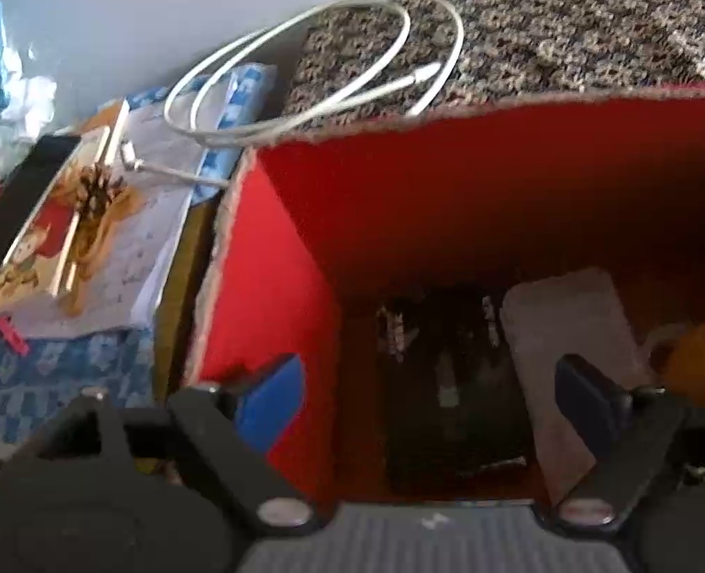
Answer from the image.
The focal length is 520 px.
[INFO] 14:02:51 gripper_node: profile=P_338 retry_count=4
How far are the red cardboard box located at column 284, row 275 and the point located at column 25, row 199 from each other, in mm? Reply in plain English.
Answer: A straight line from the red cardboard box located at column 284, row 275 to the point located at column 25, row 199 would be 375 mm long.
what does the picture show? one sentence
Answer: A gripper is held over an open box with a red inside that has a dark object and a pale flat one in it, with papers and other items on a surface to the left.
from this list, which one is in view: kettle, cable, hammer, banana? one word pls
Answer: cable
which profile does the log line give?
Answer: P_338
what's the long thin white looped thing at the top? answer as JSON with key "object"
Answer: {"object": "cable"}
